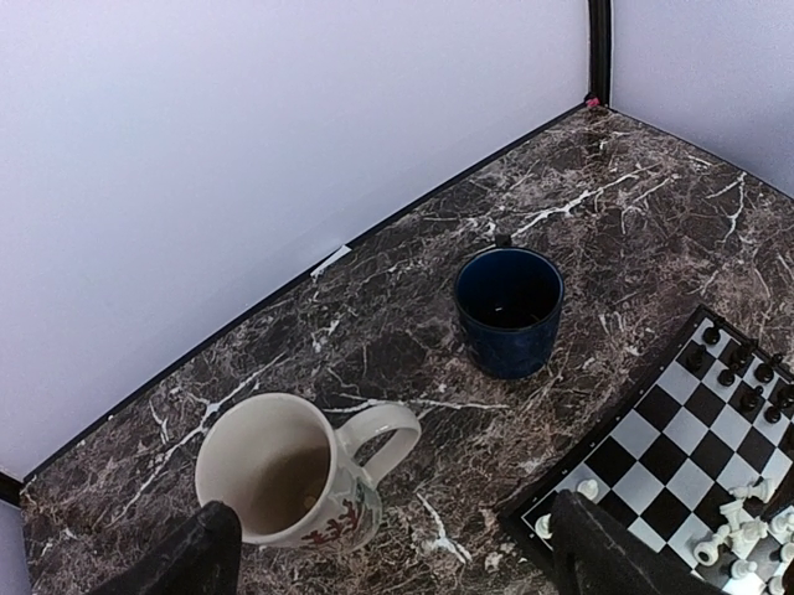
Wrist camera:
**Question:** Should the TCP slide left or right to align with the cream mug at (274, 461)?
(A) left (B) right
**Answer:** A

**Question:** What's the spacing between the jaw tips and the dark blue mug at (509, 288)?
(A) 103.7 cm (B) 189.8 cm (C) 56.7 cm (D) 31.0 cm
**Answer:** D

**Question:** Need to know: does aligning with the board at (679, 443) require a leftward move of the jaws?
(A) No (B) Yes
**Answer:** A

**Question:** How much farther forward along the tool axis is the board than the fingertips?
(A) 13.8 cm (B) 6.7 cm
**Answer:** A

